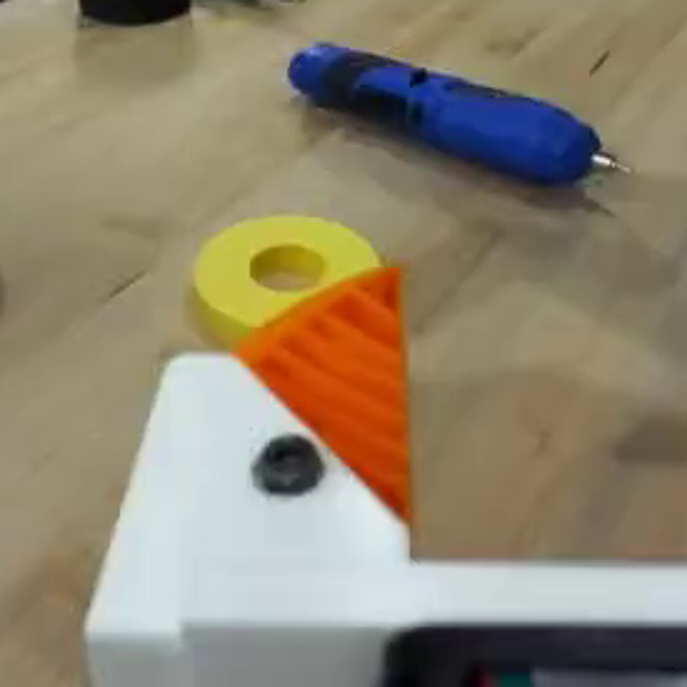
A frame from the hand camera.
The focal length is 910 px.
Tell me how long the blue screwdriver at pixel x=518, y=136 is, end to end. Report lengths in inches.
8.6 inches
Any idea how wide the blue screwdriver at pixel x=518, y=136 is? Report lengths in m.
0.041 metres
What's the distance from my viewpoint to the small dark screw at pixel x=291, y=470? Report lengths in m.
0.126 metres
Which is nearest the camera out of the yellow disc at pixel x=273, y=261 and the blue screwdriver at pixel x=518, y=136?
The yellow disc
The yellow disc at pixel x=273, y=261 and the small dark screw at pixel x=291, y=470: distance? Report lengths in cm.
32.7 centimetres
